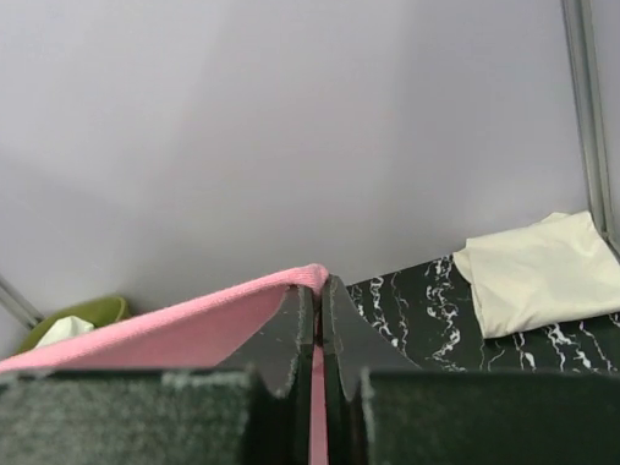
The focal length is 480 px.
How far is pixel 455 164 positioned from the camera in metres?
0.834

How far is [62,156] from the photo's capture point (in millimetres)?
863

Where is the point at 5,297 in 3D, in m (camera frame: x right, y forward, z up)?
(-0.665, 1.059, -0.143)

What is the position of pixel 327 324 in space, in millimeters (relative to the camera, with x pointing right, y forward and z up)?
(4, 103, -20)

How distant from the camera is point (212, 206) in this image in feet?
2.995

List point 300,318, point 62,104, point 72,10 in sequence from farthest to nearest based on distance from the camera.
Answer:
point 62,104 → point 72,10 → point 300,318

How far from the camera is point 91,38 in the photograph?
2.407ft

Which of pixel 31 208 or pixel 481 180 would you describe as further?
pixel 31 208

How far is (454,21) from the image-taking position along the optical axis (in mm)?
692

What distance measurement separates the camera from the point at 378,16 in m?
0.694

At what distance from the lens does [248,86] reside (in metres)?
0.768

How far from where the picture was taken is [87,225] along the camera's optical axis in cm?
95.5

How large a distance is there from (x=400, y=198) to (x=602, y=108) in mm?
353

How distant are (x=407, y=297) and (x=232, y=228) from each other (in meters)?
0.363

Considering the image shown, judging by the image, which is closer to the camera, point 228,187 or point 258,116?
point 258,116

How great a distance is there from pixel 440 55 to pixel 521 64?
0.127 metres

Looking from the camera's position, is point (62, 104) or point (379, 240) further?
point (379, 240)

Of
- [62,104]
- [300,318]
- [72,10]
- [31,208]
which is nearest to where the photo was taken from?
[300,318]

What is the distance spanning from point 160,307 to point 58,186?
34.2 centimetres

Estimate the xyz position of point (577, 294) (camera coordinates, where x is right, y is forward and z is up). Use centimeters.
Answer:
(41.4, 72.5, -9.6)

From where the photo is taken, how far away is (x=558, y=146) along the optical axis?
80.0 cm

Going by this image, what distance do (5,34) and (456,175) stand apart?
0.765 meters

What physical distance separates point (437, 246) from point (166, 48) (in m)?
0.602
